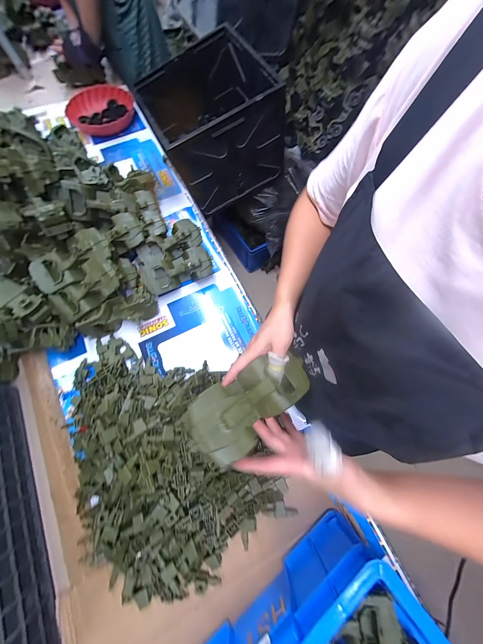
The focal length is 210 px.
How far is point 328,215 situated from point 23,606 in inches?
29.60

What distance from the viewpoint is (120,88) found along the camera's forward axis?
2.682 ft

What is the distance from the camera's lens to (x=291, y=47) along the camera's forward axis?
0.968 m

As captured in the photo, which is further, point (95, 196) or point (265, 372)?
point (95, 196)

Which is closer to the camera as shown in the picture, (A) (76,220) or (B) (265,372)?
(B) (265,372)

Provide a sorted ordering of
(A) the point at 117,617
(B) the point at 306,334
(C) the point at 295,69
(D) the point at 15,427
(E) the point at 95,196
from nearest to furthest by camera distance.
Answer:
(B) the point at 306,334
(A) the point at 117,617
(D) the point at 15,427
(E) the point at 95,196
(C) the point at 295,69

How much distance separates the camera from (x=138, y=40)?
802 millimetres

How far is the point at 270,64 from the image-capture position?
104.7cm

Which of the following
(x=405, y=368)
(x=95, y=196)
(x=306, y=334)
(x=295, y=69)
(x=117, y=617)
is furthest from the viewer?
(x=295, y=69)

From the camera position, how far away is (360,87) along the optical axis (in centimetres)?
83.2

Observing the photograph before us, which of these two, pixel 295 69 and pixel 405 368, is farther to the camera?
pixel 295 69

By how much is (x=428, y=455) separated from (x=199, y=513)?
0.388 m

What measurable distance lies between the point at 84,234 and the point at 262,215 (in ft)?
2.790

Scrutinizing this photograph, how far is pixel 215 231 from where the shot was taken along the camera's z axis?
1.502 m

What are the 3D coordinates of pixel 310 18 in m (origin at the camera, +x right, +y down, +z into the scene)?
(0.305, -1.343, 0.931)

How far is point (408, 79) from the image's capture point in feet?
0.556

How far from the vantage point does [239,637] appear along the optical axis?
33.1 centimetres

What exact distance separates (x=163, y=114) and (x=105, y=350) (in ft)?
3.360

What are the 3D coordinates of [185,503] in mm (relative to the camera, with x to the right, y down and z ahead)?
(-100, 323, 374)

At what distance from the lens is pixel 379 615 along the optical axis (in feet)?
1.078

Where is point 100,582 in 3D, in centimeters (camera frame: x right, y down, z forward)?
(-25.8, 47.6, 38.5)

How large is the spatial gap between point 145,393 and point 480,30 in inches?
22.98

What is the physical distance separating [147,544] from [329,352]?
17.49 inches
